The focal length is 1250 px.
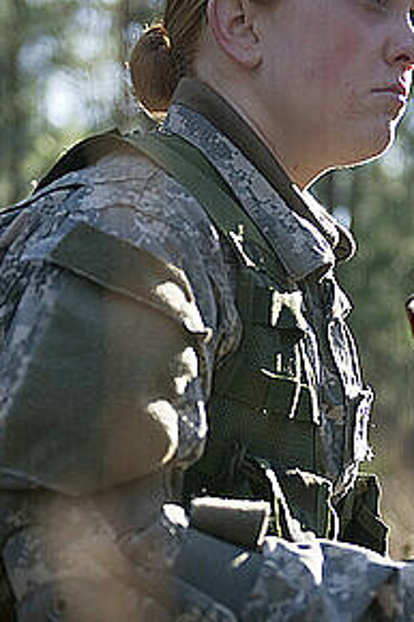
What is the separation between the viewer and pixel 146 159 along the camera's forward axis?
2045mm

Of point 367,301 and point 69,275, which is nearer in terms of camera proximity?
point 69,275

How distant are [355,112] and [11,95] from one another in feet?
69.4

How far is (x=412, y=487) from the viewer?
36.3 ft

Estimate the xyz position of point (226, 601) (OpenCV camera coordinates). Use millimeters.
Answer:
(26, 401, 1708)

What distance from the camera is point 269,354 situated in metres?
2.04

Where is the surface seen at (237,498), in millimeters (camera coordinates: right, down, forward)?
(49, 305, 2016)

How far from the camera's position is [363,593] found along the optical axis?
1.76m

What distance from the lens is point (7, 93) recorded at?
23.8 meters

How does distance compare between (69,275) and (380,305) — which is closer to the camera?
(69,275)

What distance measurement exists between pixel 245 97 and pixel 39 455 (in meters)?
0.91

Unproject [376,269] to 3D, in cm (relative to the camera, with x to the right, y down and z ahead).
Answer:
(289, -71, 2125)

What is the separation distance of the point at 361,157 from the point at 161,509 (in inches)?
37.5

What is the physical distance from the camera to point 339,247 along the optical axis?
2.67 m

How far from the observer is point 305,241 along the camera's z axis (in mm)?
2270

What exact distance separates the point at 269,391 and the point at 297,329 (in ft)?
0.45

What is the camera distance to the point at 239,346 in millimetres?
2029

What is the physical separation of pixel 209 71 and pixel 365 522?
94 centimetres

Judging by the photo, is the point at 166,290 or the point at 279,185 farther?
the point at 279,185

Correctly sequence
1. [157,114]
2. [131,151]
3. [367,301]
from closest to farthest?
[131,151], [157,114], [367,301]

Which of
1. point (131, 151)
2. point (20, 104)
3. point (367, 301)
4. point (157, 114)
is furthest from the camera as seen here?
point (20, 104)

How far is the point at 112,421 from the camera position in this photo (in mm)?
1697

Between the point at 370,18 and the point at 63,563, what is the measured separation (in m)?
1.16
